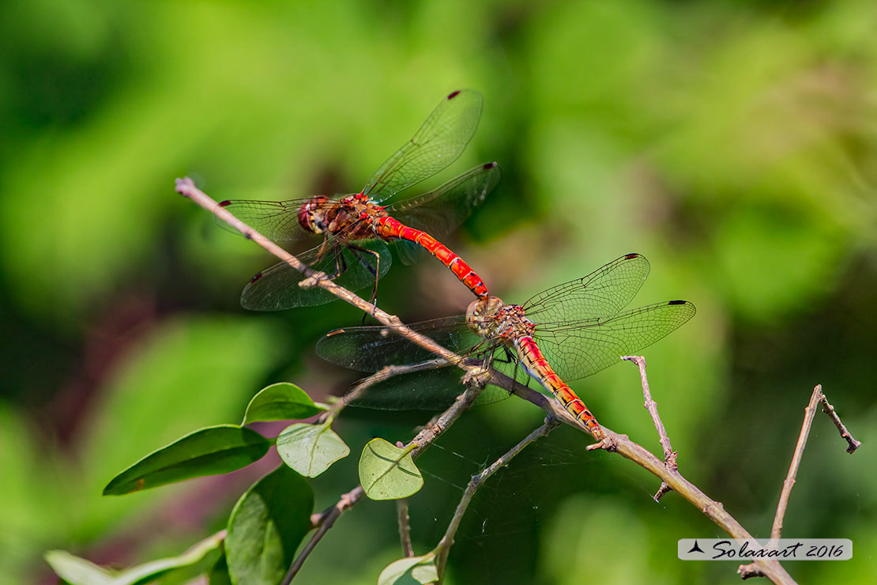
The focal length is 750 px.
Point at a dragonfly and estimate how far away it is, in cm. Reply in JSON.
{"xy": [517, 341], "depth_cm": 13.2}
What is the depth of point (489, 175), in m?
0.166
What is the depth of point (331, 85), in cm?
17.3
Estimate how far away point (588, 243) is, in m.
0.172
